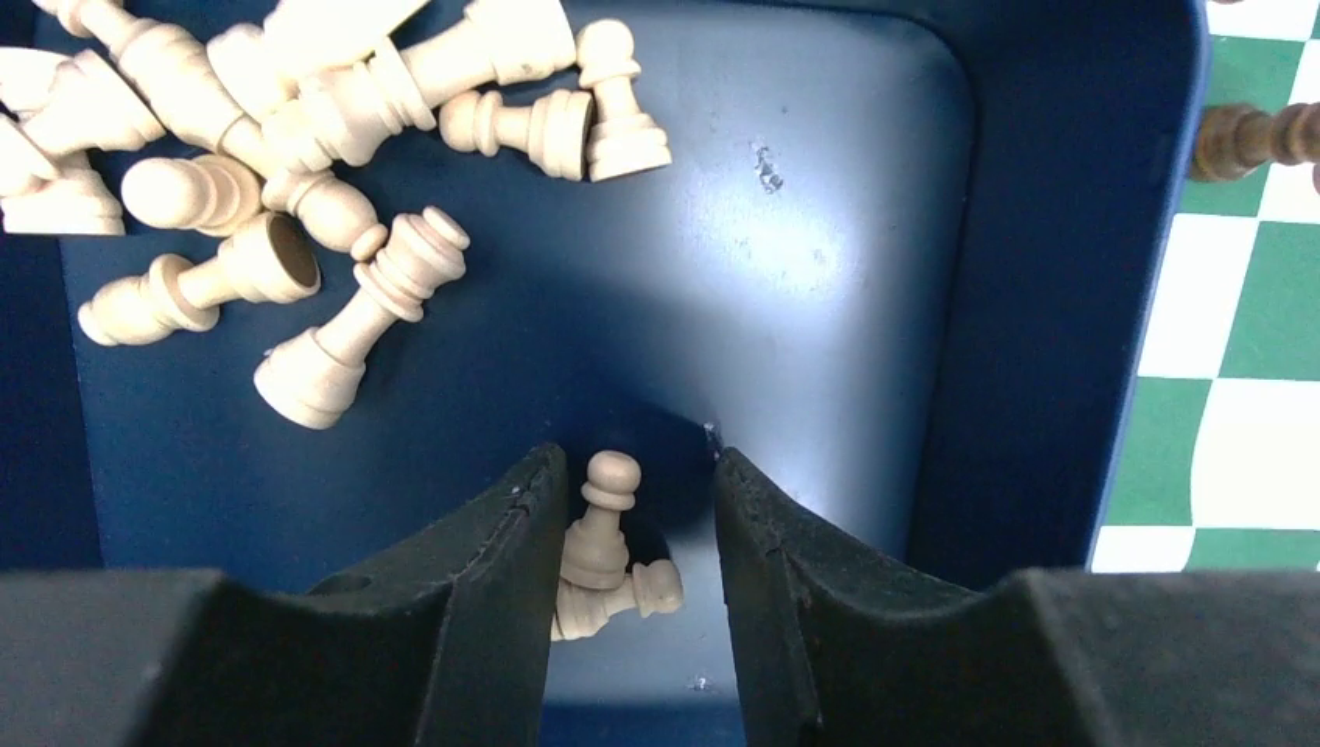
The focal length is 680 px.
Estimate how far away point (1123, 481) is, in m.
0.162
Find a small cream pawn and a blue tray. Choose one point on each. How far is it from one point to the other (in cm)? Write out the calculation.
Small cream pawn: at (263, 268), depth ≈ 12.1 cm
Blue tray: at (855, 291), depth ≈ 14.5 cm
Difference in the image plane ≈ 11.4 cm
Depth difference = 14.5 − 12.1 = 2.4 cm
Distance = √(difference in the image plane² + depth difference²) = √(11.4² + 2.4²) = 11.6 cm
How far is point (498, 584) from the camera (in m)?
0.081
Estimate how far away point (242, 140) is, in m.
0.117
